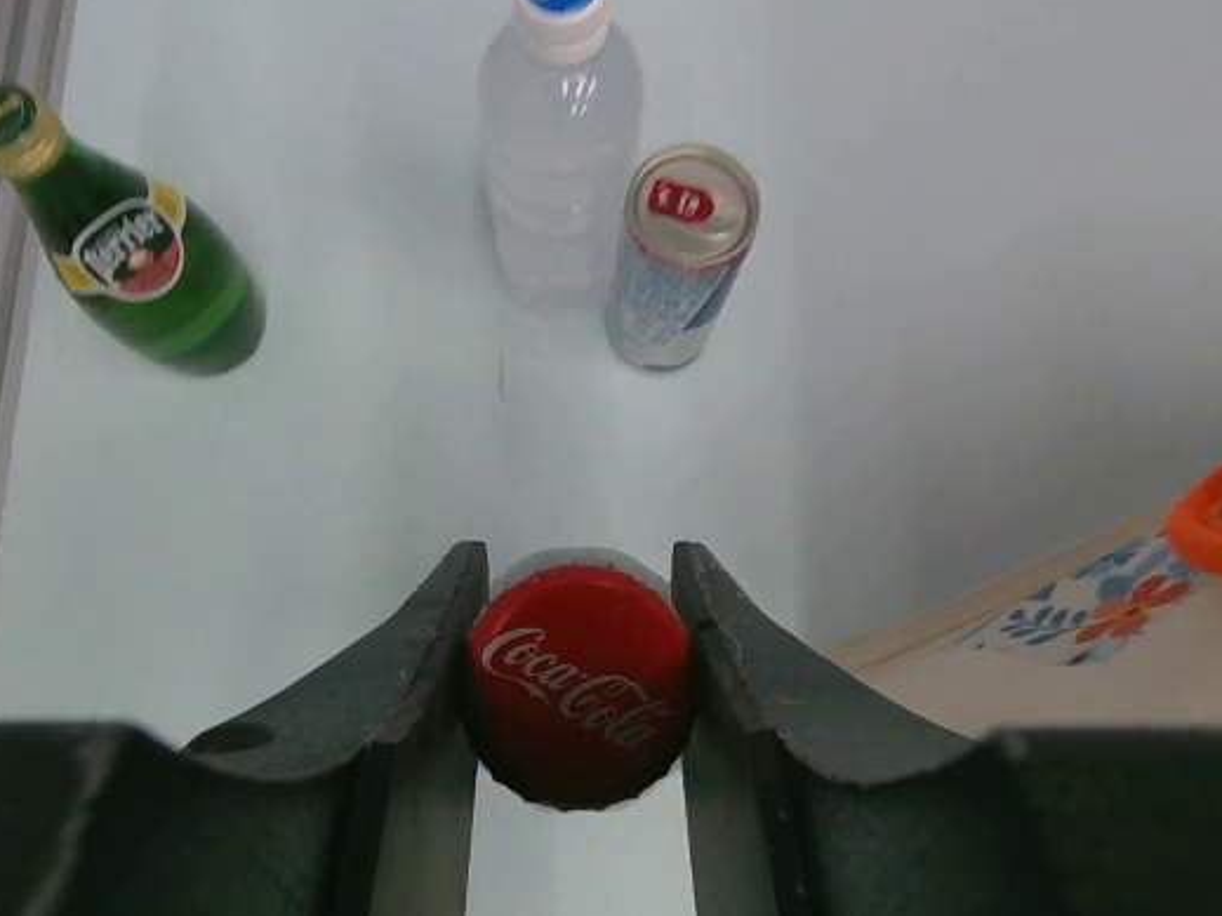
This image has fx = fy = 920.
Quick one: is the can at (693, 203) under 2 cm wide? no
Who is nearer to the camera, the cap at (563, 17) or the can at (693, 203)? cap
